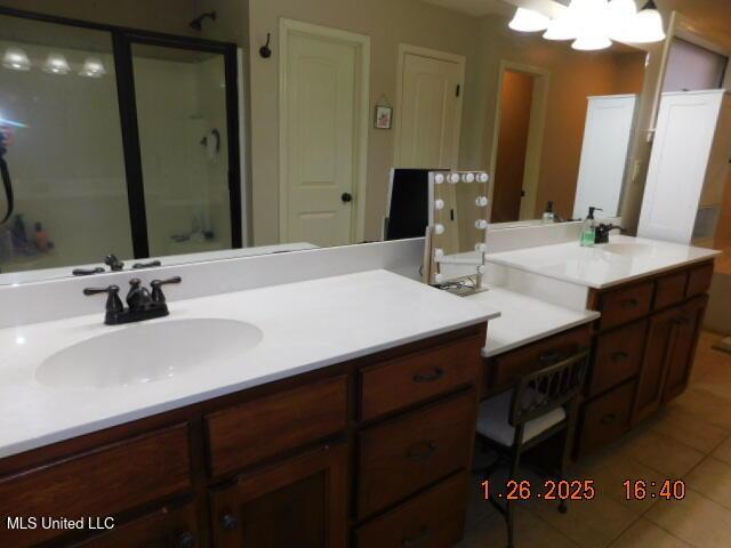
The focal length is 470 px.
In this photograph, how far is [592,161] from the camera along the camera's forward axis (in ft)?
8.54

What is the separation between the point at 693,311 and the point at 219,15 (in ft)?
8.08

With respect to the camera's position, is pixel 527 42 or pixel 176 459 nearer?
pixel 176 459

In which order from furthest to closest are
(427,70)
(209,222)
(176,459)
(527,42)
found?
(527,42), (427,70), (209,222), (176,459)

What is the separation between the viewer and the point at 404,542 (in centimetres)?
138

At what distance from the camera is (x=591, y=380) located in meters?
1.86

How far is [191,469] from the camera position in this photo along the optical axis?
912mm

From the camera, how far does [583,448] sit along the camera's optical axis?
1.95 metres

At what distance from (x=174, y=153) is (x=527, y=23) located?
1.64 m

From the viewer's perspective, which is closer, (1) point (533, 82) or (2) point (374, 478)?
(2) point (374, 478)

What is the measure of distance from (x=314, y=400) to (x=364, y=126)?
1038mm

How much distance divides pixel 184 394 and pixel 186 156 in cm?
79

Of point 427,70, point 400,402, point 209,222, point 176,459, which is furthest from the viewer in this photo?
point 427,70

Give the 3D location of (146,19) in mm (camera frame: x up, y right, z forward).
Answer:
(681, -586, 1246)

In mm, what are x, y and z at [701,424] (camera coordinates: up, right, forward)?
(-780, 1747, 2416)

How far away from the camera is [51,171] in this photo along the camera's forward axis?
1170 millimetres

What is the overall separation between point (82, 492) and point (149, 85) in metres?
1.00

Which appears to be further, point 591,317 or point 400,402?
point 591,317

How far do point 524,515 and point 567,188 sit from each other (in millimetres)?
1615

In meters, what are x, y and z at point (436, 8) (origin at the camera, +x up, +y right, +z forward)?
(0.99, 0.27, 1.74)

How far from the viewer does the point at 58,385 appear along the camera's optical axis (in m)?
1.01

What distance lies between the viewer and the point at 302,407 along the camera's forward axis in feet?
3.38

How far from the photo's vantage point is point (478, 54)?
1.90 m
